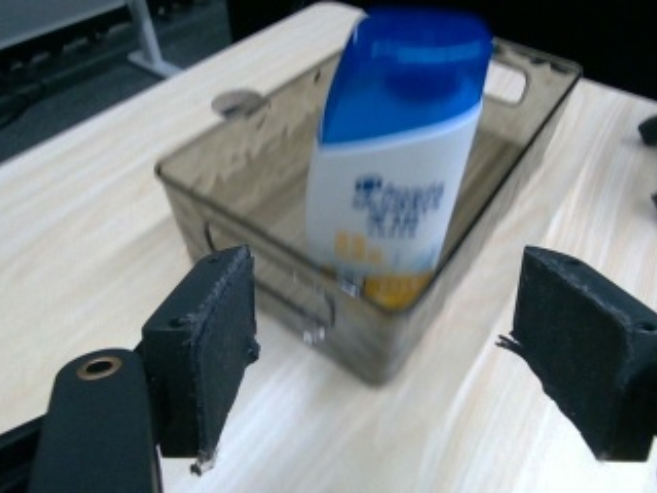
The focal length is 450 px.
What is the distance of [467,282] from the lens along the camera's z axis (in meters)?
0.285

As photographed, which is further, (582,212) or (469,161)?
(469,161)

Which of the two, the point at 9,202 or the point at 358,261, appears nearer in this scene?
the point at 358,261

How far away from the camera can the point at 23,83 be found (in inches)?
65.38

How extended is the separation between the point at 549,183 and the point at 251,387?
10.84 inches

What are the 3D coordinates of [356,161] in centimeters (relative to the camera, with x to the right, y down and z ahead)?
(1.0, -2.9, 15.4)

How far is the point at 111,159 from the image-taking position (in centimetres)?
36.3

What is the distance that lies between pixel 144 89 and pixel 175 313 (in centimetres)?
179.5

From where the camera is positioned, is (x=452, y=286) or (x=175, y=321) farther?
(x=452, y=286)

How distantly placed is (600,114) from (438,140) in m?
0.369

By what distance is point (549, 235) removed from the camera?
31.3cm

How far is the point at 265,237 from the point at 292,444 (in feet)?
0.338

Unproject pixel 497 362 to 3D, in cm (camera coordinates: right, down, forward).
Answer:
(9.6, 6.6, 24.8)

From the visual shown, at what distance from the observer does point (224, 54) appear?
48.1cm

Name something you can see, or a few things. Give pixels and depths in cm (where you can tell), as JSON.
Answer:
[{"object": "blue cap", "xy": [411, 79], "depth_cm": 13.1}, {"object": "clear brown bin", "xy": [220, 194]}]

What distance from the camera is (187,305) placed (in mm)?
74

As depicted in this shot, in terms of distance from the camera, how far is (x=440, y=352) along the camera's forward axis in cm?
25.2

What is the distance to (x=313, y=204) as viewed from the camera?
0.589 ft
